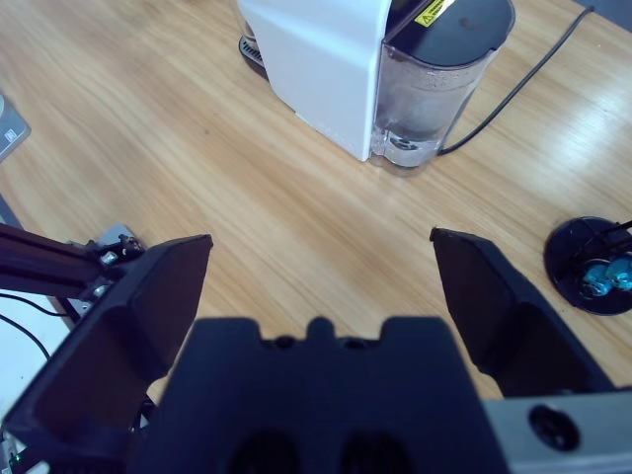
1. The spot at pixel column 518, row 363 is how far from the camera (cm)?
Its depth is about 7.7 cm.
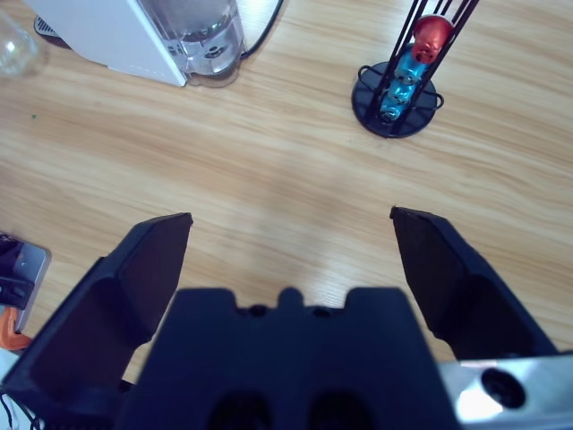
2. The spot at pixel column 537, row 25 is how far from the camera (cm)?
Its depth is about 37.1 cm.
